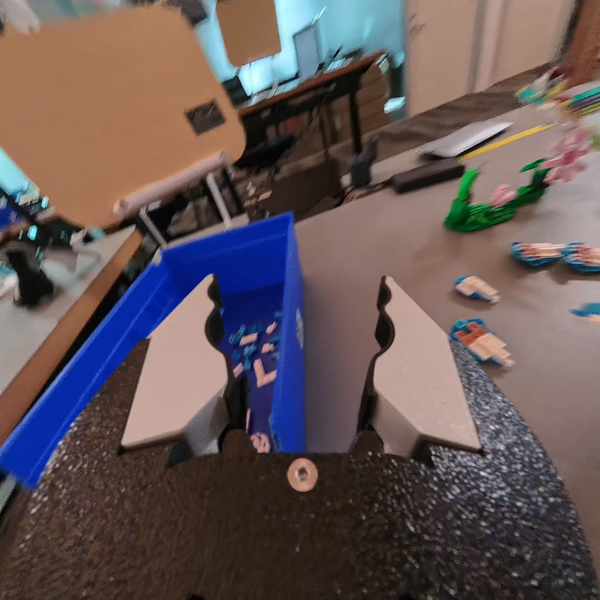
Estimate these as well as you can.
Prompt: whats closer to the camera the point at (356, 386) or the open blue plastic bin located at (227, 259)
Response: the point at (356, 386)

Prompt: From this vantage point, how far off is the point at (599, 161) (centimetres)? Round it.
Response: 40 centimetres

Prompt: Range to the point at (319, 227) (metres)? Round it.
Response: 0.52 metres

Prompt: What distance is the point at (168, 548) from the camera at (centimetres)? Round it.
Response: 4 centimetres

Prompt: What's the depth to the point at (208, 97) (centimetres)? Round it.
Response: 45 centimetres

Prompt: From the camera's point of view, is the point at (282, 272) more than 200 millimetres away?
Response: yes

